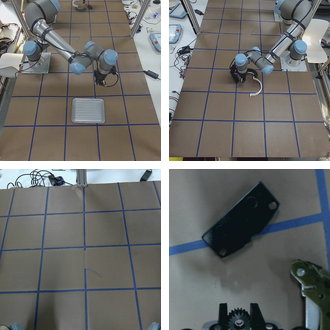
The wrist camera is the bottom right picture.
> How far am I from the bearing gear located at [239, 323], measured at the fingertips?
1.0 cm
